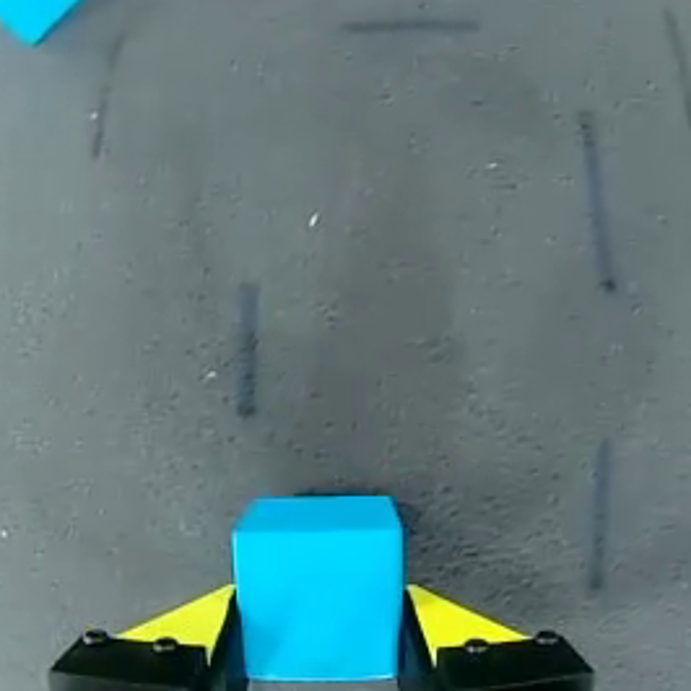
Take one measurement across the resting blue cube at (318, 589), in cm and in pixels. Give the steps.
Physical size: about 2.8 cm
Edges: (237, 589), (401, 589)
Size in pixels = 401 - 237 = 164 px
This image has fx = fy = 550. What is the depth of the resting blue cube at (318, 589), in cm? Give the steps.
Depth = focal length * physical size / size in pixels = 550 * 2.8 / 164 = 9.4 cm
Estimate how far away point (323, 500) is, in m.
0.11
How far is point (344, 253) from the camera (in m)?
0.12
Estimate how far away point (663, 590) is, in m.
0.11
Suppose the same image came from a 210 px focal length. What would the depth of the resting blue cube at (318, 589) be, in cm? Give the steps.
Depth = focal length * physical size / size in pixels = 210 * 2.8 / 164 = 3.6 cm
